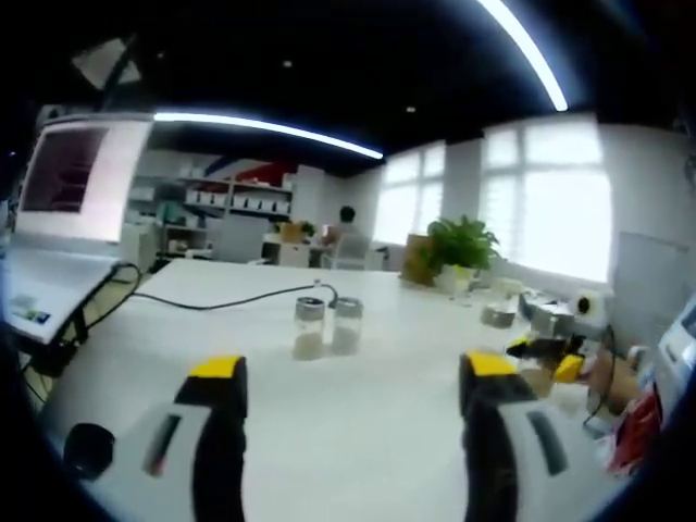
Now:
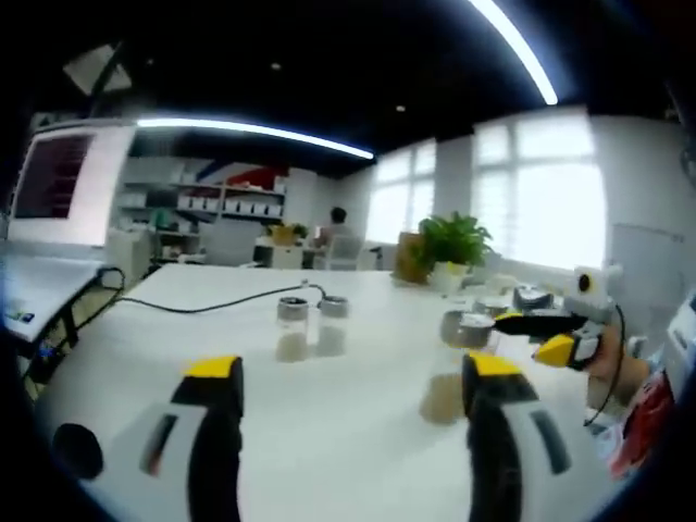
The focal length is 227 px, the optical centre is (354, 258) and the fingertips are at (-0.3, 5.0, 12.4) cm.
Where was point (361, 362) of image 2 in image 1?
[372, 363]
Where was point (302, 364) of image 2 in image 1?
[317, 363]
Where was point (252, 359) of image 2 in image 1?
[264, 357]
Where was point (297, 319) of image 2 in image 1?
[314, 319]
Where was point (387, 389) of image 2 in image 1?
[398, 391]
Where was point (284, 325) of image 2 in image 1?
[302, 325]
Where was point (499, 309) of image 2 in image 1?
[506, 314]
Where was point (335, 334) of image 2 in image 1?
[349, 335]
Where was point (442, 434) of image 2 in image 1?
[446, 437]
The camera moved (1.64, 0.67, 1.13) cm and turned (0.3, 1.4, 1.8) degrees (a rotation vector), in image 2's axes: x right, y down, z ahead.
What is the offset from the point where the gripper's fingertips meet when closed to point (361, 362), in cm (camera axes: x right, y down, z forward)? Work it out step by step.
In image 1: (372, 363)
Lens distortion: small
Corrected for the turn = (372, 363) rotated by (-0.3, -1.4, -1.8) degrees = (370, 364)
Parallax in x = 370 - 361 = 9 px, too small to triangulate
Depth by eye ≈ 32.8 cm
Right of the camera ≈ 1.2 cm
Down from the camera ≈ 16.3 cm
Offset = (right, down, depth) - fingertips = (1.2, 16.3, 32.8) - (-0.3, 5.0, 12.4) = (1.5, 11.3, 20.4) cm
Between the fingers? no
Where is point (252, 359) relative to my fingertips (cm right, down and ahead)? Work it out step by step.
In image 1: (264, 357)
Lens distortion: too large to triangulate
Depth by eye ≈ 28.4 cm
Right of the camera ≈ -14.8 cm
Down from the camera ≈ 14.8 cm
Offset = (right, down, depth) - fingertips = (-14.8, 14.8, 28.4) - (-0.3, 5.0, 12.4) = (-14.5, 9.8, 16.0) cm
Between the fingers? no
